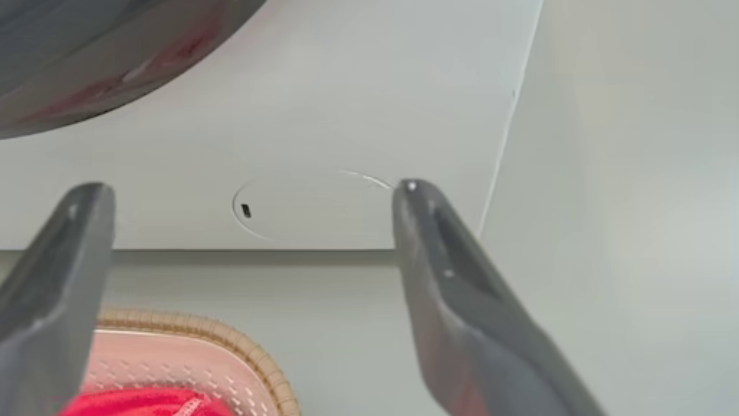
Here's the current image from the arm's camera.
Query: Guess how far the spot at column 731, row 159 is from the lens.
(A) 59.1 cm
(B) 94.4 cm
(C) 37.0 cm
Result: (A) 59.1 cm
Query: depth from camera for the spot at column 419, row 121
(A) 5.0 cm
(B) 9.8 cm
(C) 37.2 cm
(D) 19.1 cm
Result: (C) 37.2 cm
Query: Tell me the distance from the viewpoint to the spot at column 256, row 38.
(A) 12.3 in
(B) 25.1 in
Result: (A) 12.3 in
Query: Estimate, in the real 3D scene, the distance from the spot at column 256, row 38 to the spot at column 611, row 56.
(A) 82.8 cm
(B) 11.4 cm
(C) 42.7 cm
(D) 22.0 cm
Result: (C) 42.7 cm
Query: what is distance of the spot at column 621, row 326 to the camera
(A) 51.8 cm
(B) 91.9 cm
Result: (A) 51.8 cm
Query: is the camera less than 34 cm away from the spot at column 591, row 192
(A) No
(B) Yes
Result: (A) No
